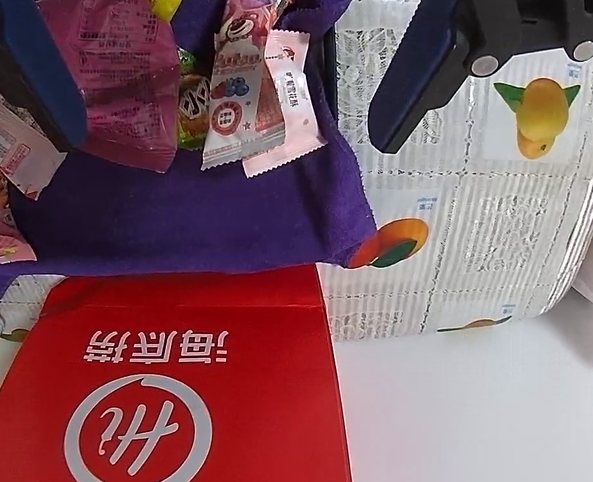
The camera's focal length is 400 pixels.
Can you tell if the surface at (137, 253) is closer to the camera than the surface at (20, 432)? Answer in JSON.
{"estimate": false}

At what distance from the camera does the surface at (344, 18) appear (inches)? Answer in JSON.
{"estimate_in": 8.3}

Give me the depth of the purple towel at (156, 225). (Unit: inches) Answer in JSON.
{"estimate_in": 10.6}

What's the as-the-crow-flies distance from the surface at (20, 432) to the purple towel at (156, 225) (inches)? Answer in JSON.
{"estimate_in": 6.7}

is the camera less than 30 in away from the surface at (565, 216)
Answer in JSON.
{"estimate": true}

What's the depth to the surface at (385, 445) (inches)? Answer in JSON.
{"estimate_in": 11.6}

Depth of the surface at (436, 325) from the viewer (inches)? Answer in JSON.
{"estimate_in": 14.7}

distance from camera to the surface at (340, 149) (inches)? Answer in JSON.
{"estimate_in": 8.7}

